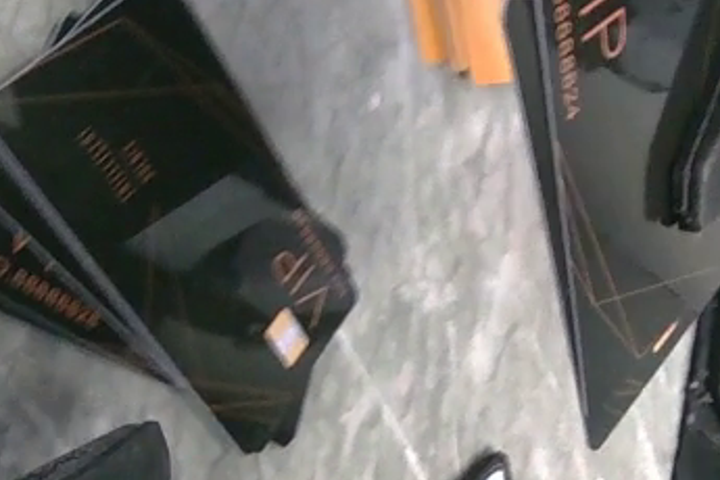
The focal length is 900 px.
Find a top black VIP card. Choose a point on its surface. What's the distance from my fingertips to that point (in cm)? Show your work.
Where the fingertips would meet: pixel (419, 449), depth: about 14.9 cm
Top black VIP card: pixel (124, 138), depth: about 16.7 cm
Ahead = object depth - fingertip depth = 16.7 - 14.9 = 1.8 cm
Right of the fingertips: about -5.6 cm
Down from the fingertips: about -5.5 cm
Distance = sqrt(ahead^2 + right^2 + down^2) = sqrt(1.8^2 + (-5.6)^2 + (-5.5)^2) = 8.1 cm
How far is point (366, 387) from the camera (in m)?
0.232
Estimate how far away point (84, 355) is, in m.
0.164
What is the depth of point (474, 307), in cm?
27.7
